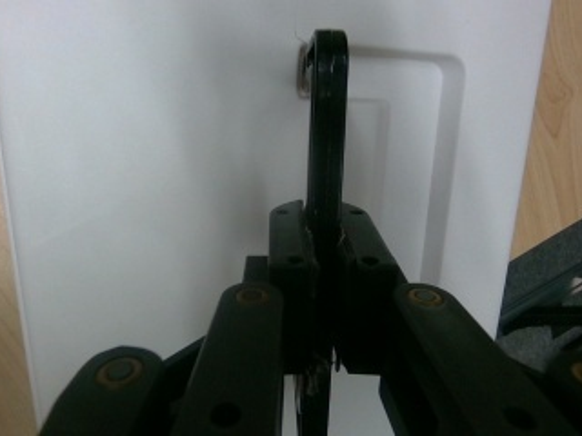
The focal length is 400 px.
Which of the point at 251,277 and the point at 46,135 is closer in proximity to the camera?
the point at 251,277

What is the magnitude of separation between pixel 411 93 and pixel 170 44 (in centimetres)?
11.8

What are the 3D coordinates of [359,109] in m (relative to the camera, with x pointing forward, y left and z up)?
(0.194, -0.033, 0.053)

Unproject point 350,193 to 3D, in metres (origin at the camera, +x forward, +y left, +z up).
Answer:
(0.202, -0.030, 0.012)

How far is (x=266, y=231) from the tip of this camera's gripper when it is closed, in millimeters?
81

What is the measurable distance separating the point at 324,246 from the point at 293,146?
10.3 centimetres

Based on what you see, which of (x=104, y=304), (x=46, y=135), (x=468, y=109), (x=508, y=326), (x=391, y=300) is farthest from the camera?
(x=508, y=326)

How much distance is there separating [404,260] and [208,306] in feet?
0.36

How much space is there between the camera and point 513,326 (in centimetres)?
116.9

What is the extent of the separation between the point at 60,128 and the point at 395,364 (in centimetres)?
14.9

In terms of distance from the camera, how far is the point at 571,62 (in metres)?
0.23

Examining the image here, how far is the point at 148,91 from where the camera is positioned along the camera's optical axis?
0.523 ft

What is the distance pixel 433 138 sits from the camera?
21.2cm

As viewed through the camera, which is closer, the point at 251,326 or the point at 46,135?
the point at 251,326

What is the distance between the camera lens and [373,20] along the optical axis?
18.5cm

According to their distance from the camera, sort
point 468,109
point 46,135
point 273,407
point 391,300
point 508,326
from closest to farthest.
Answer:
point 273,407 → point 391,300 → point 46,135 → point 468,109 → point 508,326

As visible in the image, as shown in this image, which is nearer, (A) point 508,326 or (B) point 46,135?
(B) point 46,135

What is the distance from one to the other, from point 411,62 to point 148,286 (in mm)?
166

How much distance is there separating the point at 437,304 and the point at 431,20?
0.17 m

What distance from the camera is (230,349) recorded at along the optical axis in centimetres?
6.0

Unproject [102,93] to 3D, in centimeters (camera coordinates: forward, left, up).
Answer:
(15.4, 7.5, 5.0)

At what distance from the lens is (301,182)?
192 millimetres

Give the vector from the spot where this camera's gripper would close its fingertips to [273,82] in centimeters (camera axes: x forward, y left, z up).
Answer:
(6.3, 1.2, 6.7)

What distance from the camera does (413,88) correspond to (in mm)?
200

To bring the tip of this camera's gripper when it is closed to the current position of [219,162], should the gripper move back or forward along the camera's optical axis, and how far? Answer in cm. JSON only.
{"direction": "forward", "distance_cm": 6.4}

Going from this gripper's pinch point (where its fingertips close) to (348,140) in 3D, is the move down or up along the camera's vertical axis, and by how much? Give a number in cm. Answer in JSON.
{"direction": "up", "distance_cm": 4.4}

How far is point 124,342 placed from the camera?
18.0 centimetres
